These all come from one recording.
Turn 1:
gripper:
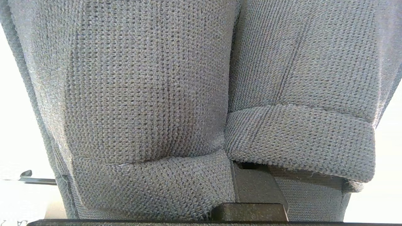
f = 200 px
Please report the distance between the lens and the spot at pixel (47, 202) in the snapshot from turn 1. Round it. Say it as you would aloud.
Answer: thirty-nine centimetres
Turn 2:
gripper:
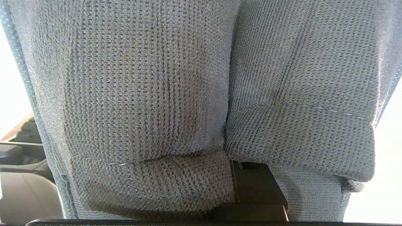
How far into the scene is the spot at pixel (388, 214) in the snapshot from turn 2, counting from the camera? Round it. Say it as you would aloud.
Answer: fifty-nine centimetres
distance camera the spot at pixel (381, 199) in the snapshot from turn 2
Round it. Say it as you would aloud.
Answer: fifty-seven centimetres
